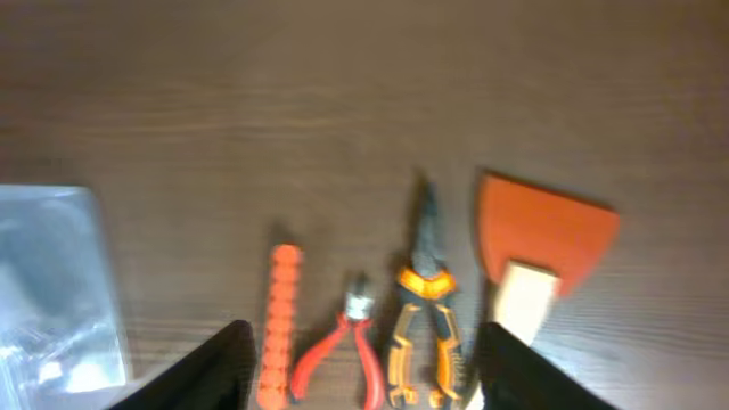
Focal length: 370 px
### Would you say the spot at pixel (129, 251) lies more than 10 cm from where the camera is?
yes

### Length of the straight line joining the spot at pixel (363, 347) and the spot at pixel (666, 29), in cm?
30.1 cm

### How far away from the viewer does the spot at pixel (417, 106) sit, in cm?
25.7 cm

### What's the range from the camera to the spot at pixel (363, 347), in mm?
272 mm

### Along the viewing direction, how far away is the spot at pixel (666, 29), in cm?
24.3 cm

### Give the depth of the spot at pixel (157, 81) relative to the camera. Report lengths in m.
0.264 m

